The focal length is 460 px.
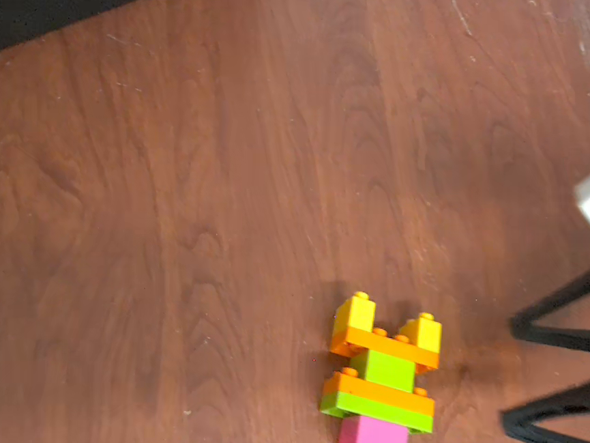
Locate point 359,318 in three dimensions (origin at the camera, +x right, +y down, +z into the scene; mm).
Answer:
(40, 58, 281)

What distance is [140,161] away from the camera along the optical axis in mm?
324

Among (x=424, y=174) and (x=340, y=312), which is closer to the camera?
(x=340, y=312)

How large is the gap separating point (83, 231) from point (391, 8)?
33.1 cm

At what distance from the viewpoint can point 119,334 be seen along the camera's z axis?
0.894 feet

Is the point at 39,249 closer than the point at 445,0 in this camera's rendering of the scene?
Yes

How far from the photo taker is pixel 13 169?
0.978 feet

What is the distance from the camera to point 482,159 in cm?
41.0

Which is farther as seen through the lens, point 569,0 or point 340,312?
point 569,0

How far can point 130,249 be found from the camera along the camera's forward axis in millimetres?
297

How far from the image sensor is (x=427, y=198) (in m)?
0.376

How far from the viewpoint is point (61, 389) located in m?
0.252

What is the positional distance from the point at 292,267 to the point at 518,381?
0.618ft

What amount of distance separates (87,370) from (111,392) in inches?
0.71

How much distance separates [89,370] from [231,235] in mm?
120

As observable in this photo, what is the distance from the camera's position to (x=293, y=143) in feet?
1.194

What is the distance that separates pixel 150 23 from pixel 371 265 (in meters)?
0.237

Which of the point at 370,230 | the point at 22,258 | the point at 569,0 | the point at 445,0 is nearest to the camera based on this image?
the point at 22,258

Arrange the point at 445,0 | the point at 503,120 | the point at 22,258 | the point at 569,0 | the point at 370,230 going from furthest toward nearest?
the point at 569,0, the point at 445,0, the point at 503,120, the point at 370,230, the point at 22,258

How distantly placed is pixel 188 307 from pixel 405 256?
0.165 metres

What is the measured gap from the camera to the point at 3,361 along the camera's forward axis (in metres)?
0.250

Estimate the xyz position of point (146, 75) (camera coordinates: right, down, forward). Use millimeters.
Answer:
(-107, -94, 352)

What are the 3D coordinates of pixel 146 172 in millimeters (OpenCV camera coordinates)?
(-101, -28, 322)
